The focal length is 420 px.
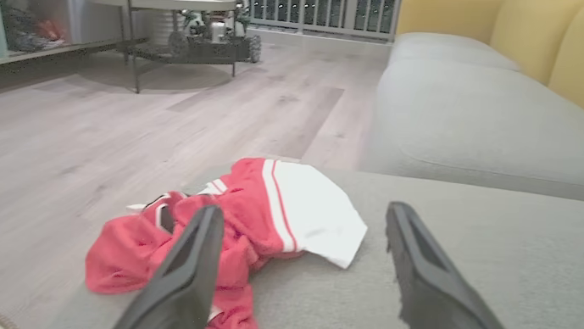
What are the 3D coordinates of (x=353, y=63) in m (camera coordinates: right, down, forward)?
(0.466, -0.781, 3.165)

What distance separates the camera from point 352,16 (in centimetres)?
372.5

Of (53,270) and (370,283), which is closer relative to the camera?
(370,283)

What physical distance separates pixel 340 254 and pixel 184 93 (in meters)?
1.944

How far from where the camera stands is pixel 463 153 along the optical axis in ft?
2.351

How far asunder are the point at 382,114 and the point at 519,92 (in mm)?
409

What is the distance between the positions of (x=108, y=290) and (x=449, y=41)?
2216 millimetres

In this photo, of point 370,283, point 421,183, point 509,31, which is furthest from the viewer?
point 509,31

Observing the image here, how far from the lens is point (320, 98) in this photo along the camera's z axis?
2.224 m

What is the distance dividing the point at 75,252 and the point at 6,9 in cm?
180.7

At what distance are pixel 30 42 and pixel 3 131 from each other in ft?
2.519

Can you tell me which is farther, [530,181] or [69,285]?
[69,285]

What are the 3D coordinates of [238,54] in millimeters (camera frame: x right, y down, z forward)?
(-375, -769, 2887)

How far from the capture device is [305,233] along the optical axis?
36.4 cm

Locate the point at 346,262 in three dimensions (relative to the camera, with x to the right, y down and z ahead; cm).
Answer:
(4.5, 8.2, 35.0)

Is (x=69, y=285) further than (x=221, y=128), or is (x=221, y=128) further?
(x=221, y=128)

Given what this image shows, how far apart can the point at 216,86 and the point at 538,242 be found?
209.0cm

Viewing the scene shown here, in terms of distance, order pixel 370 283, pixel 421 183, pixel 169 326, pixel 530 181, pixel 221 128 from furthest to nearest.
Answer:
pixel 221 128, pixel 530 181, pixel 421 183, pixel 370 283, pixel 169 326

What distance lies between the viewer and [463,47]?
193.9 cm

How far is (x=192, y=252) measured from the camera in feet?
0.286

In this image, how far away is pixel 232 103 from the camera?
2.038m

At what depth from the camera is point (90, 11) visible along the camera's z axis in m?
2.289

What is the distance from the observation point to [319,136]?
1.718 meters
